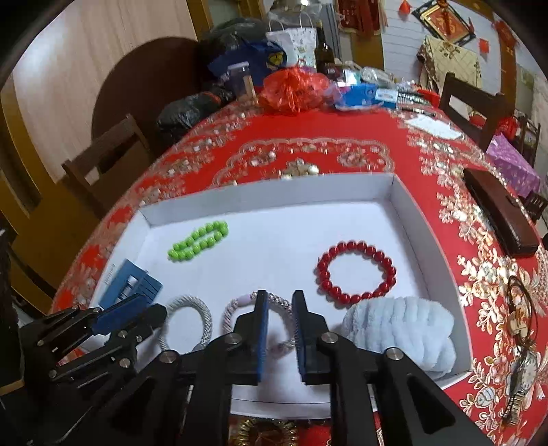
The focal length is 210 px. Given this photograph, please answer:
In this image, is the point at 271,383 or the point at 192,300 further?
the point at 192,300

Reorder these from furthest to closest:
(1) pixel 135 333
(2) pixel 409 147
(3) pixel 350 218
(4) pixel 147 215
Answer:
(2) pixel 409 147, (4) pixel 147 215, (3) pixel 350 218, (1) pixel 135 333

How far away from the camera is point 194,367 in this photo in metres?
0.07

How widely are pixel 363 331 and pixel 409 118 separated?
0.58 m

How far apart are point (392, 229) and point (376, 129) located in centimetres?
30.5

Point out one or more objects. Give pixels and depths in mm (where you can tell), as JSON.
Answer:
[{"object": "pink braided bracelet", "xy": [236, 305]}, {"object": "wristwatch", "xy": [523, 377]}, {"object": "pale blue fluffy scrunchie", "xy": [400, 329], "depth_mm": 89}, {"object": "dark case", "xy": [499, 213]}, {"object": "red bead bracelet", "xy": [356, 271]}]

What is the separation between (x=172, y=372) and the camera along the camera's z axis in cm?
5.7

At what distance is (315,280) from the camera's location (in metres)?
0.17

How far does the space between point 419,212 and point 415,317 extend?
111 millimetres

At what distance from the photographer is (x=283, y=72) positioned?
18.26 inches

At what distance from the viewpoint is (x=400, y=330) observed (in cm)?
8.9

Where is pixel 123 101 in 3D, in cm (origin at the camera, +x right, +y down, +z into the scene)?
(-73.2, -68.3, 63.6)

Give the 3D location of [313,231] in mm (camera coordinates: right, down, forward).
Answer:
(37, -12, 210)

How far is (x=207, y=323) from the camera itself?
6.35 inches

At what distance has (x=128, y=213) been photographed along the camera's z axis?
0.33 m

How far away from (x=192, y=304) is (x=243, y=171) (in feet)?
0.74

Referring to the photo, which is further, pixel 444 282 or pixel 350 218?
pixel 350 218

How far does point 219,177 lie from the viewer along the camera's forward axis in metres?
0.32
